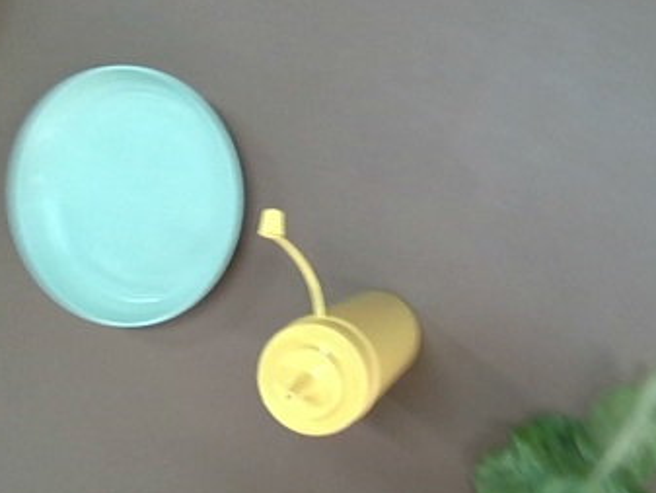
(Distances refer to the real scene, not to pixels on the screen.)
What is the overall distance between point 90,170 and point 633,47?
16.25 inches

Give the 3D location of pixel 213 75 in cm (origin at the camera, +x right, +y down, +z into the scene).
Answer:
(-8.7, -12.9, 58.8)

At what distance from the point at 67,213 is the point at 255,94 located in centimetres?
18.6

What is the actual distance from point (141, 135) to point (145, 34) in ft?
0.261

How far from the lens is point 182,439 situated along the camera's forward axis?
1.996 ft

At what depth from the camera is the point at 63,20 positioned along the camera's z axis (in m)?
0.627

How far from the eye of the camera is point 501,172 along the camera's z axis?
522 mm

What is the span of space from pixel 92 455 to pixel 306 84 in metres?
0.356

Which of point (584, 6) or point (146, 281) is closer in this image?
point (584, 6)

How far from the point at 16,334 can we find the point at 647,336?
51.0 centimetres

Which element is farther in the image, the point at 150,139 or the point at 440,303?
the point at 150,139

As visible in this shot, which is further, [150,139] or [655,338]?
[150,139]

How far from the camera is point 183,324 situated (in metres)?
0.604

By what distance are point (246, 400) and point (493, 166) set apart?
0.850 ft

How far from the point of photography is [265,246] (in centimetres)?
57.9

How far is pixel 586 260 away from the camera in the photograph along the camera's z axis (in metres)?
0.506

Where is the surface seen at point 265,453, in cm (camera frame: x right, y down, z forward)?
(-4.9, 16.3, 58.5)

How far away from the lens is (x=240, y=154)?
58.3cm

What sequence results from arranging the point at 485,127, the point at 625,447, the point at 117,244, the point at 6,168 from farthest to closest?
the point at 6,168, the point at 117,244, the point at 485,127, the point at 625,447

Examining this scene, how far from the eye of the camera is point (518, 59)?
0.517 m

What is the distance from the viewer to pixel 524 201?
518 millimetres

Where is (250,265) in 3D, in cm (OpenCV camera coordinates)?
(-5.9, 1.6, 58.3)

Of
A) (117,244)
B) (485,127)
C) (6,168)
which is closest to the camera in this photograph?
(485,127)
